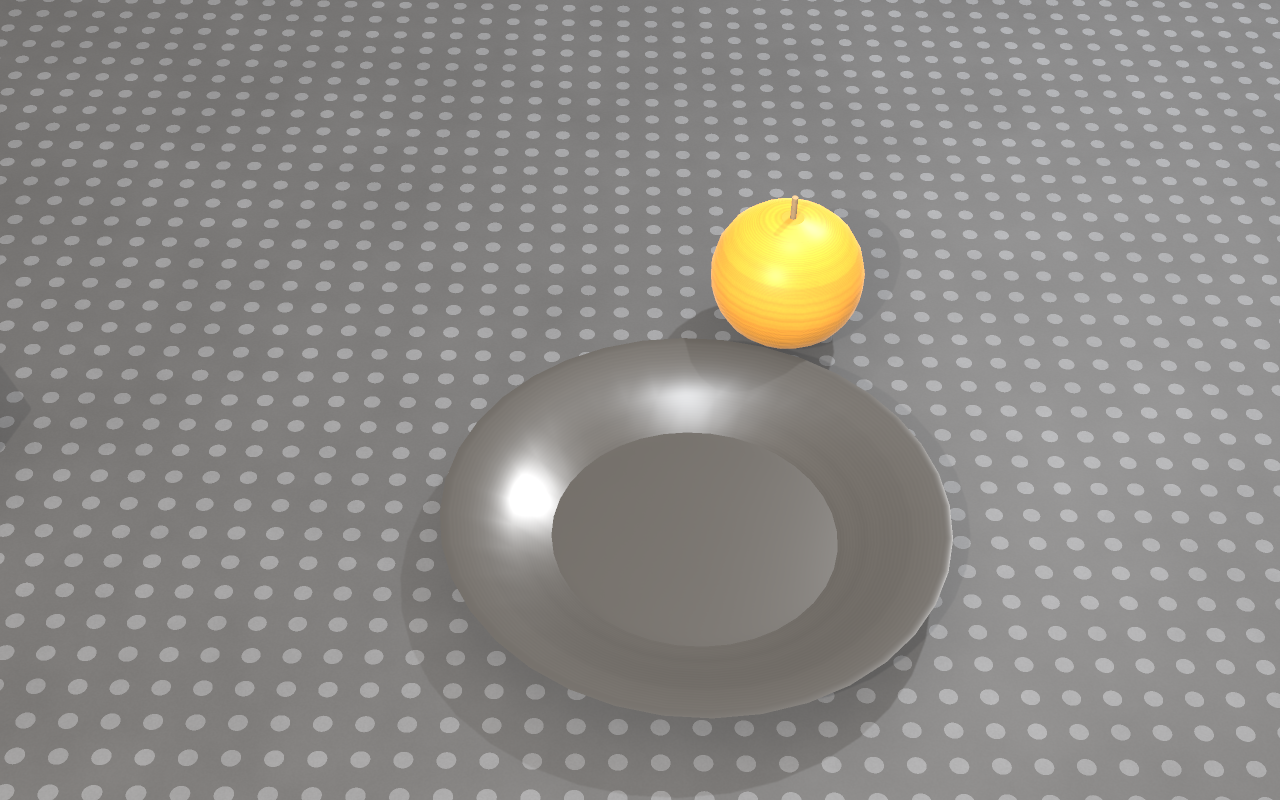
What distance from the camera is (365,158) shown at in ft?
2.717

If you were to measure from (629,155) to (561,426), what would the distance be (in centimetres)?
19.5

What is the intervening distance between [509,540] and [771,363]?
13.5cm

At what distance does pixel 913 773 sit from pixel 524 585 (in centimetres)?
15.0

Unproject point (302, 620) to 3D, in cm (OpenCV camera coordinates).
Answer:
(-12.0, 7.8, 62.9)

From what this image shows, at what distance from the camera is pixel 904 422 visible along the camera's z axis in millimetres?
709

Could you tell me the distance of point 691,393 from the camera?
0.703m

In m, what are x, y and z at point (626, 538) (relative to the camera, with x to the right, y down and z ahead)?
(-0.005, 0.051, 0.655)

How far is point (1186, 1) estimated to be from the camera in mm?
945

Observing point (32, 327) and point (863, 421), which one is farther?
point (32, 327)

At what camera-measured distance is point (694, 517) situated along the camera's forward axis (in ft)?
2.177

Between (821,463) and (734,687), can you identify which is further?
(821,463)

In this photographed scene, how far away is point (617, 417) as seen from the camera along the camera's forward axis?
2.279ft

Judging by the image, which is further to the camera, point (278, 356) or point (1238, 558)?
point (278, 356)

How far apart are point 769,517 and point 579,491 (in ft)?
0.238

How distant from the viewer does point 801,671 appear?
1.970 feet

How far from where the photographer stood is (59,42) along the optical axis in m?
0.893
